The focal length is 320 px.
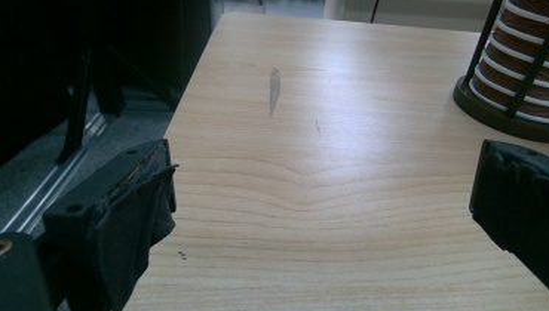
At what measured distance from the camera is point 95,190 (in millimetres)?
67

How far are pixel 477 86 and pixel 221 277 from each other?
0.857 ft

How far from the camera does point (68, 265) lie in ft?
0.206

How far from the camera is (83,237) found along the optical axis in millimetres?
60

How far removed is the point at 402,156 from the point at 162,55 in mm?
1321

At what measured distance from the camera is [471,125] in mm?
259

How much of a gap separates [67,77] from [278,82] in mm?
1125

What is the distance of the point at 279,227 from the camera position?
166 millimetres

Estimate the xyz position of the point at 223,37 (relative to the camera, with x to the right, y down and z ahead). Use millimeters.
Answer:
(-61, -142, 388)

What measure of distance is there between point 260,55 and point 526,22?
0.775 feet

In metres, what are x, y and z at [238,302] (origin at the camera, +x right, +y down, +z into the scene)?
(-0.015, 0.061, 0.134)

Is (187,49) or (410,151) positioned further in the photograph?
(187,49)

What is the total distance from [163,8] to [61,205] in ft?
4.462

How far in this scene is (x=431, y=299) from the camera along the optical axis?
0.452 feet

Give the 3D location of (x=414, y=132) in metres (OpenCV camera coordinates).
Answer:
(0.109, -0.018, 0.246)

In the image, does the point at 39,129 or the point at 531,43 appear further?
the point at 39,129

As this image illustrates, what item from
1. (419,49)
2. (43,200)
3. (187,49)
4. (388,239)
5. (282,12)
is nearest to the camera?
(388,239)

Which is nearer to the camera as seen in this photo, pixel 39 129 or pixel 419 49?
pixel 419 49

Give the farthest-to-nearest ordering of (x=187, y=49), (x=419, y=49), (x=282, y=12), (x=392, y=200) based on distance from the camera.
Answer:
(x=282, y=12) > (x=187, y=49) > (x=419, y=49) > (x=392, y=200)

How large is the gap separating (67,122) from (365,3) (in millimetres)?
1349

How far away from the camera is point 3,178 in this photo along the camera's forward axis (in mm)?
1065

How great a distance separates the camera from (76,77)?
1.161 m

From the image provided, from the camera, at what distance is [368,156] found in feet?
0.716
